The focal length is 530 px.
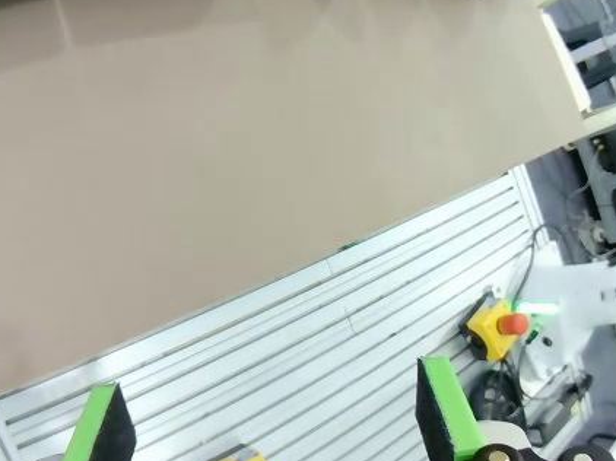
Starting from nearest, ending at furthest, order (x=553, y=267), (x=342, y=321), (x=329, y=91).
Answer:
(x=329, y=91)
(x=342, y=321)
(x=553, y=267)

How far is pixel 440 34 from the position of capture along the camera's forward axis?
2.456 ft

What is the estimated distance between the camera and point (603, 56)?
2.272 metres

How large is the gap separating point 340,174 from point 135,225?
0.806 ft

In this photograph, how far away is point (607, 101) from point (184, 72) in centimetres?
297.0

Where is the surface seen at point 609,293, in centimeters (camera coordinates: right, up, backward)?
(50.0, -10.3, -78.0)

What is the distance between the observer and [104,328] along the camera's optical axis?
446mm

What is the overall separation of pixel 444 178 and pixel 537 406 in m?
0.541

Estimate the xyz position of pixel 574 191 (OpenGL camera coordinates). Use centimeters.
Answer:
(140.2, 20.1, -255.5)

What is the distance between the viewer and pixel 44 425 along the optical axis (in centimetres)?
51.6

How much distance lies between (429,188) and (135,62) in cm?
39.6

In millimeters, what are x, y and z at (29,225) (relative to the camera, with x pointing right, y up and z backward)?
(-244, 5, -424)

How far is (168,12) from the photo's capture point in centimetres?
52.4

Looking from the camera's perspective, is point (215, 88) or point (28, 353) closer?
point (28, 353)

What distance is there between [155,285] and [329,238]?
202mm

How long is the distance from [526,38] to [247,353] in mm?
737

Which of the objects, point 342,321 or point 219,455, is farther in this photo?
point 342,321

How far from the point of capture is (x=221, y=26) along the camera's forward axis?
0.555m

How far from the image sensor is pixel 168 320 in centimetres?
47.9

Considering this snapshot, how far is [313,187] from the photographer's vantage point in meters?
0.585

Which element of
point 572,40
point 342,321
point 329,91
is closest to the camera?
point 329,91

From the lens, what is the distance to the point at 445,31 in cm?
75.7
